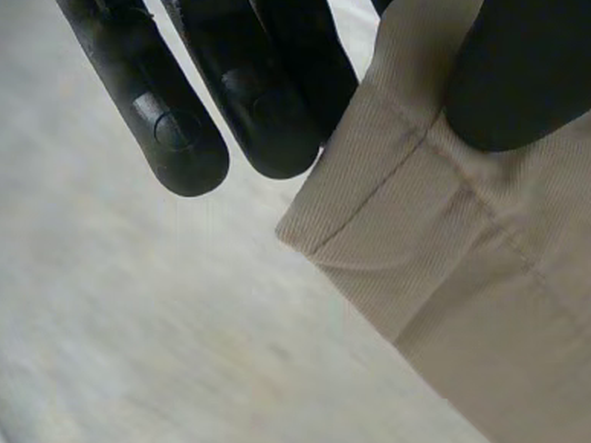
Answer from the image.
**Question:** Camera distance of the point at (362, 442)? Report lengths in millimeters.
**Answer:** roughly 553 mm

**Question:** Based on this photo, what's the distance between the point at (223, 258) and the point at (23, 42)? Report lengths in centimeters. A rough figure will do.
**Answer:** roughly 63 cm

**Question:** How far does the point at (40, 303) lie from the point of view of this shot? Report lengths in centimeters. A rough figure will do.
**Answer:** roughly 80 cm

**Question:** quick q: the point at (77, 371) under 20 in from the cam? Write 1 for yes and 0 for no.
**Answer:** 0

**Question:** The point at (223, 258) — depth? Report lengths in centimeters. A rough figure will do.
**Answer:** roughly 70 cm

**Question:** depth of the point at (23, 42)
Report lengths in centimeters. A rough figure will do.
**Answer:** roughly 105 cm

